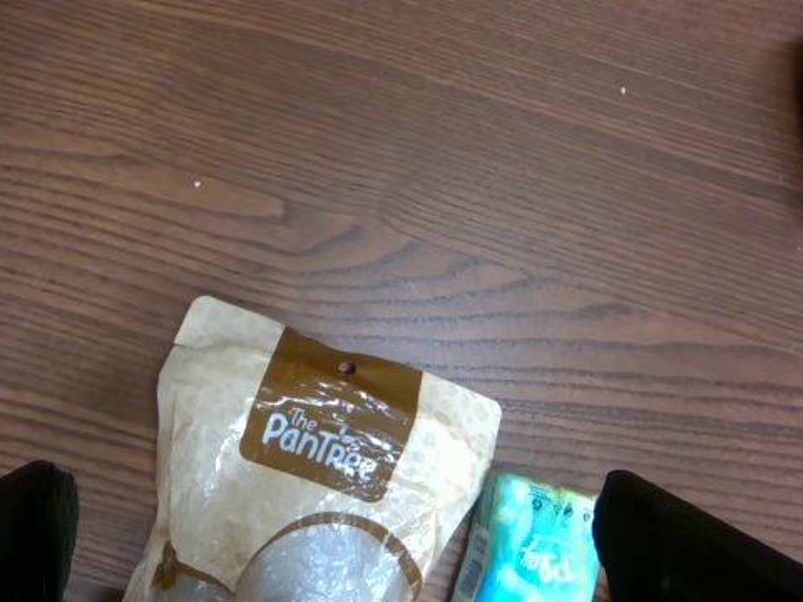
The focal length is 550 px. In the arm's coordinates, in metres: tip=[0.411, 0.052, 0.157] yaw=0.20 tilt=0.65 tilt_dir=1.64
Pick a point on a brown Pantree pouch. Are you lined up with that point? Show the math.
Brown Pantree pouch: pixel (327, 445)
Where the gripper would land, going straight down: (295, 441)
Offset right in the image ≈ 0.014 m
Offset up in the image ≈ -0.002 m
Image right, in the arm's axes = (cos(yaw), sin(yaw)) = (cos(0.20), sin(0.20)) = (0.980, 0.199)
Image up, in the arm's axes = (-sin(yaw), cos(yaw)) = (-0.199, 0.980)
Move = offset right · image right + offset up · image up = 0.014 · (0.980, 0.199) + (-0.002) · (-0.199, 0.980) = (0.014, 0.001) m
Target = tip + move = (0.411, 0.052) + (0.014, 0.001) = (0.425, 0.053) m
Distance to move = √(0.014² + 0.001²) = 0.014 m
Lined up (within 0.02 m)? 0.014 < 0.02, so yes
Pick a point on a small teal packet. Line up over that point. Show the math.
Small teal packet: pixel (532, 562)
Where the gripper would land, going straight down: (295, 441)
Offset right in the image ≈ 0.102 m
Offset up in the image ≈ -0.050 m
Image right, in the arm's axes = (cos(yaw), sin(yaw)) = (cos(0.20), sin(0.20)) = (0.980, 0.199)
Image up, in the arm's axes = (-sin(yaw), cos(yaw)) = (-0.199, 0.980)
Move = offset right · image right + offset up · image up = 0.102 · (0.980, 0.199) + (-0.050) · (-0.199, 0.980) = (0.110, -0.029) m
Target = tip + move = (0.411, 0.052) + (0.110, -0.029) = (0.521, 0.023) m
Distance to move = √(0.110² + (-0.029)²) = 0.114 m
Lined up before moving (within 0.02 m)? 0.114 ≥ 0.02, so no
